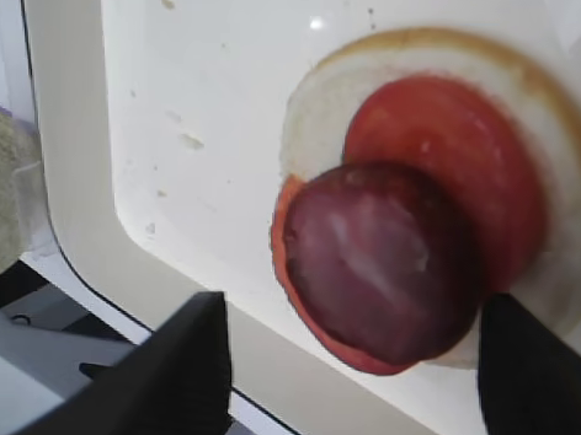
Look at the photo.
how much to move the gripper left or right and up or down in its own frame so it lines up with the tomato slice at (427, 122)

You'd move 1.7 cm to the right and 3.6 cm up.

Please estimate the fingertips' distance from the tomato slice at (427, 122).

Close to 5.0 cm.

